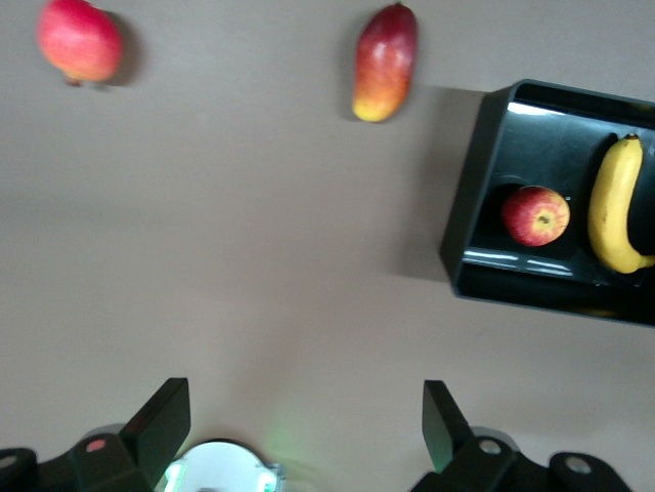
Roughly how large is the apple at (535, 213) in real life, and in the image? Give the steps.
Real span ≈ 7.2 cm
Endpoints: (535, 187), (535, 246)
Span in the image = 246 - 187 = 59 px
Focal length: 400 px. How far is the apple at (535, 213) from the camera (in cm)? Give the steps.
Distance = focal length · real span / span in the image = 400 · 7.2 / 59 = 48.8 cm
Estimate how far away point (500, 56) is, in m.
0.47
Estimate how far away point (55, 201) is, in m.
0.53
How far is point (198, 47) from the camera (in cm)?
46.4
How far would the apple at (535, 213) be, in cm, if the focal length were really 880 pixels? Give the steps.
Distance = focal length · real span / span in the image = 880 · 7.2 / 59 = 107.4 cm
